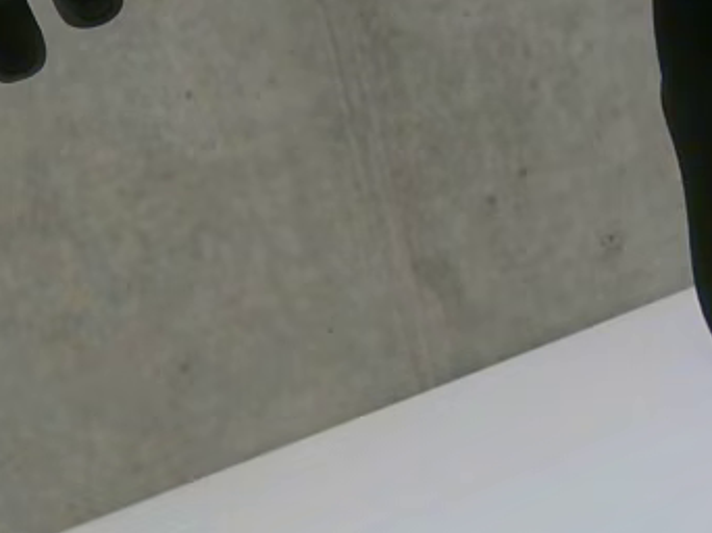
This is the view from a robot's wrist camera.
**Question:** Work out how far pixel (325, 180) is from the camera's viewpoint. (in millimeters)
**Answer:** Pixel (325, 180) is at a depth of 700 millimeters.

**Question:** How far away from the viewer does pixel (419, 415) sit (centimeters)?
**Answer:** The range from the camera to pixel (419, 415) is 72.8 centimeters.

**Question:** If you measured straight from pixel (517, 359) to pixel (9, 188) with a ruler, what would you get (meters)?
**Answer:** As the crow flies, pixel (517, 359) to pixel (9, 188) is 0.475 meters.

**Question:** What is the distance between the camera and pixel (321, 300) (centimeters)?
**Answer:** Measured from the camera, pixel (321, 300) is 72.2 centimeters away.

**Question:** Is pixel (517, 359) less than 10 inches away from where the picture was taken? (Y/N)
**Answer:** N.

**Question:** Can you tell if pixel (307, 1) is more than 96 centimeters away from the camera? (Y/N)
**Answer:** N.

